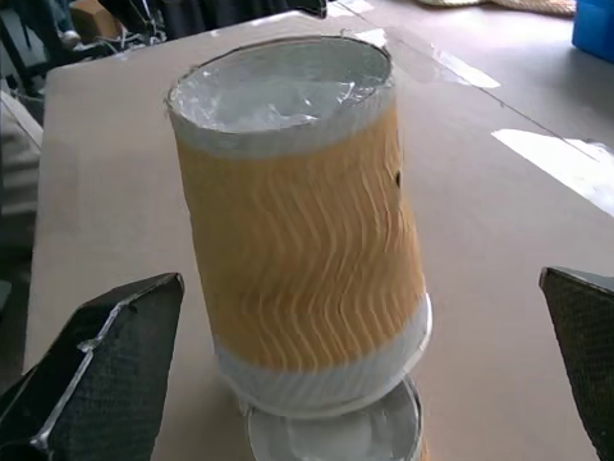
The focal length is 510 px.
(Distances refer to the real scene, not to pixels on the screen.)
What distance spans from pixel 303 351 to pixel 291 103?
5.5 cm

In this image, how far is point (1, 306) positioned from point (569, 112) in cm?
75.9

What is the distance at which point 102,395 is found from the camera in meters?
0.07

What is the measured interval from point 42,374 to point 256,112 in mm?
63

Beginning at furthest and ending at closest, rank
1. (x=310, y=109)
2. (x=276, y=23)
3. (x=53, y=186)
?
(x=276, y=23)
(x=53, y=186)
(x=310, y=109)

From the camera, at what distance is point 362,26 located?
611 mm

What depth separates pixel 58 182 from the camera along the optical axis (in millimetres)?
413

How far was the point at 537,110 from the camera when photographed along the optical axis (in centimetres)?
40.8

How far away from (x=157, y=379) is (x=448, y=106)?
39.8 centimetres

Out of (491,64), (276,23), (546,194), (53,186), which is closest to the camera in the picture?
(546,194)

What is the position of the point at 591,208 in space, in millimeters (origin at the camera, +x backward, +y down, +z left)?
(-306, -14, -175)

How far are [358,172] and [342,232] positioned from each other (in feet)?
0.04

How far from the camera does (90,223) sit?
36.5 centimetres

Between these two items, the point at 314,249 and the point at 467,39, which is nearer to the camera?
the point at 314,249

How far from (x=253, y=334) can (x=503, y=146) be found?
0.31 metres

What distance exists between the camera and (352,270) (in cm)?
11.0

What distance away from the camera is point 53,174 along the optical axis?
0.42 meters

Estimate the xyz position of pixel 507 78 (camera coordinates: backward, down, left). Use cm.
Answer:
(-45.9, -14.0, -18.4)

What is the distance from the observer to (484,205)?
324 millimetres

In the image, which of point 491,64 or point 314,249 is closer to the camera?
point 314,249

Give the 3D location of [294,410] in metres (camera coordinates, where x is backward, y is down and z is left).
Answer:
(-0.123, 0.044, 0.003)

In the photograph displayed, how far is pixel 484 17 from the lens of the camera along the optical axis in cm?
58.6

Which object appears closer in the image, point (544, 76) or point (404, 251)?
point (404, 251)
